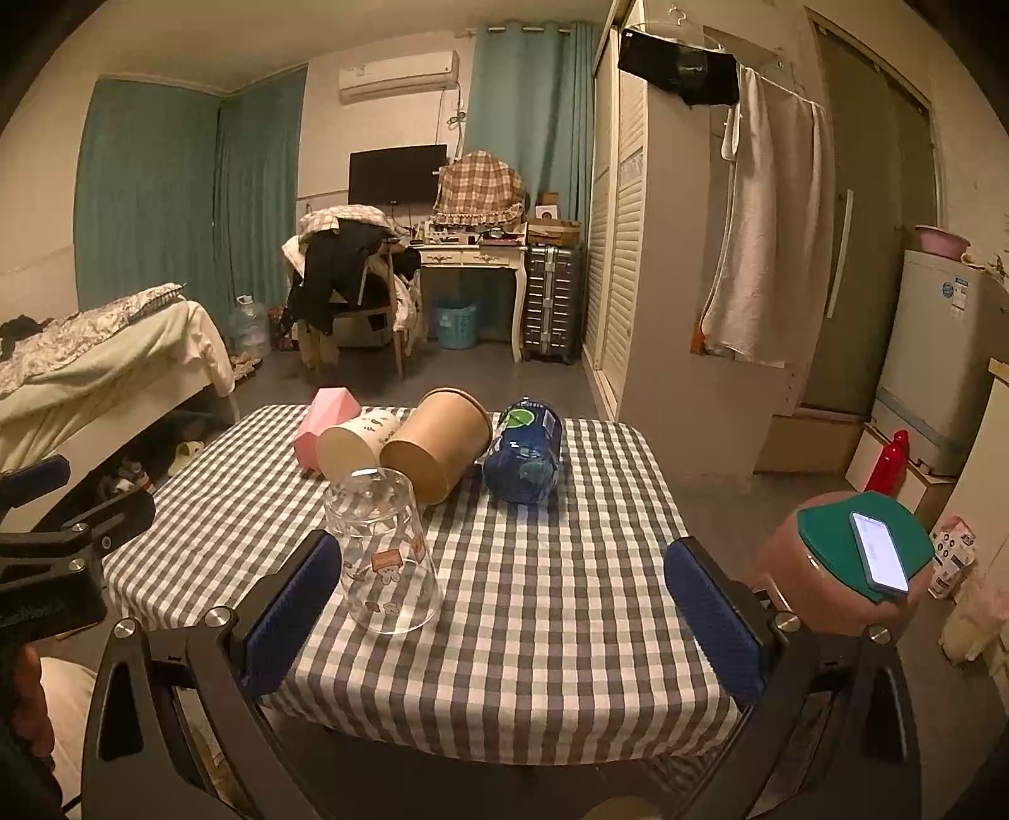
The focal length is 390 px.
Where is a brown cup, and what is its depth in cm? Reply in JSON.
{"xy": [446, 434], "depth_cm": 34.2}
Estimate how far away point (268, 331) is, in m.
2.42
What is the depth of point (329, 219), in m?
1.36
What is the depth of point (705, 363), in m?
1.12
